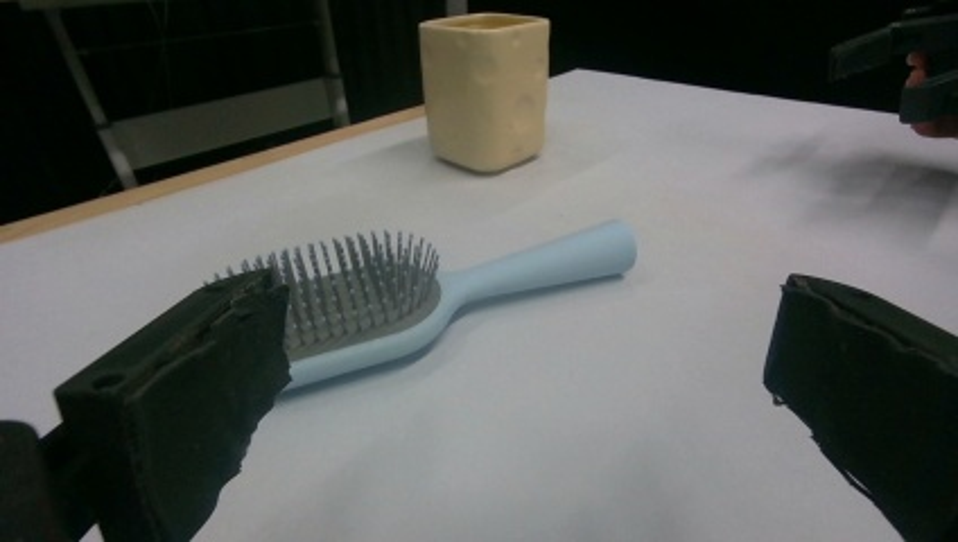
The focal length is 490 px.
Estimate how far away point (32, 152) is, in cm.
132.0
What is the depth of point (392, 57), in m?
2.323
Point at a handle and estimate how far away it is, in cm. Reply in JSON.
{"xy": [590, 254], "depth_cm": 26.2}
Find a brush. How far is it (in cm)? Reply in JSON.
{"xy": [378, 301], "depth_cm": 22.1}
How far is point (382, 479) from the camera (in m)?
0.178
